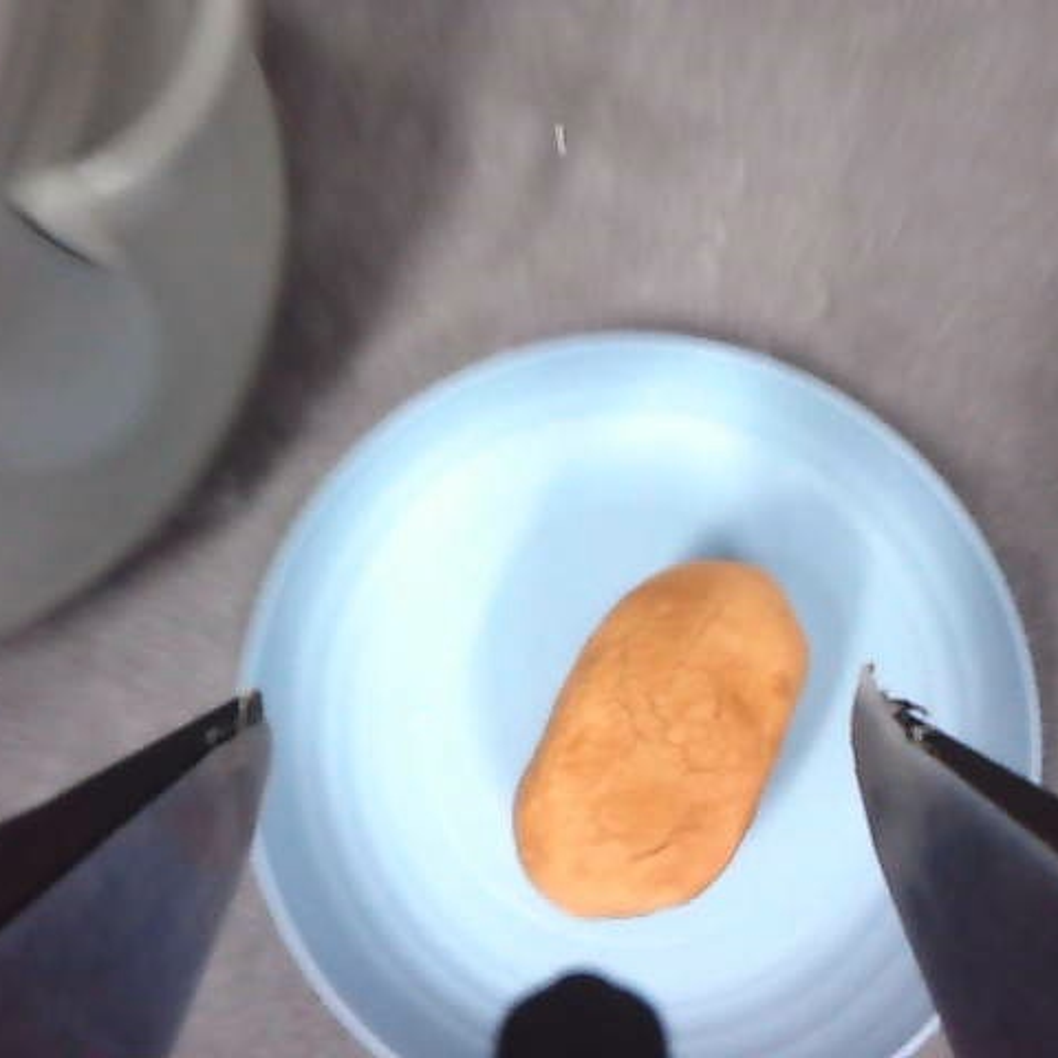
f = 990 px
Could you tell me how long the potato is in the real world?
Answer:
86 millimetres
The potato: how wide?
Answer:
48 millimetres
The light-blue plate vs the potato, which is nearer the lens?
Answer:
the potato
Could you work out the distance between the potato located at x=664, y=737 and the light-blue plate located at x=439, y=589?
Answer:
92 millimetres
